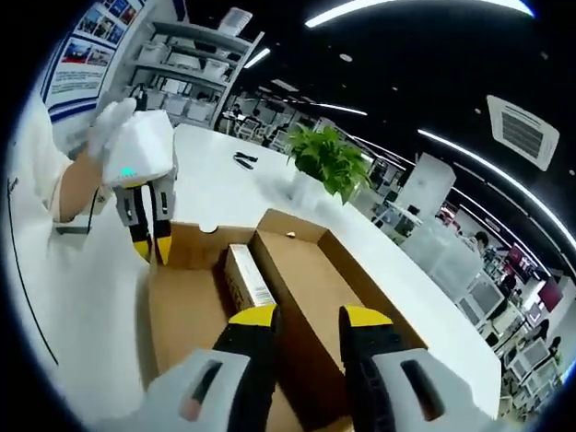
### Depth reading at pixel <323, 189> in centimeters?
73.5 cm

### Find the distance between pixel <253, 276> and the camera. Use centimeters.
24.6 cm

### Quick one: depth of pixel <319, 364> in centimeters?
15.5 cm

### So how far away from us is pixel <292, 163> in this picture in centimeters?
158.5 cm

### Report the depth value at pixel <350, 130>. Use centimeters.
497.5 cm

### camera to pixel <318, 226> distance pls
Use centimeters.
36.5 cm

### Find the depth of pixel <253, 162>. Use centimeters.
105.5 cm

